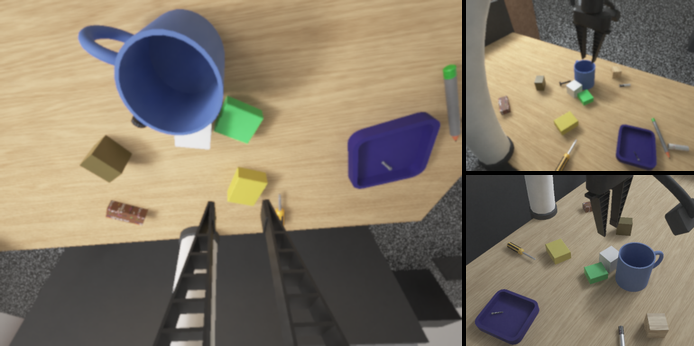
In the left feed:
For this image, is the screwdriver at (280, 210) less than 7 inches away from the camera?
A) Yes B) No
B
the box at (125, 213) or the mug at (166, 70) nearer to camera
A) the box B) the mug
B
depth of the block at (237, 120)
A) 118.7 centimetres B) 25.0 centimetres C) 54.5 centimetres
B
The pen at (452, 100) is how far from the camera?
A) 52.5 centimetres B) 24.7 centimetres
B
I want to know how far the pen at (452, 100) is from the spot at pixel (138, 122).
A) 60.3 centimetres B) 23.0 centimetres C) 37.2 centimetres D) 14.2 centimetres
C
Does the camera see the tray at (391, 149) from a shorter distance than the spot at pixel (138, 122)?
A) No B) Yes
A
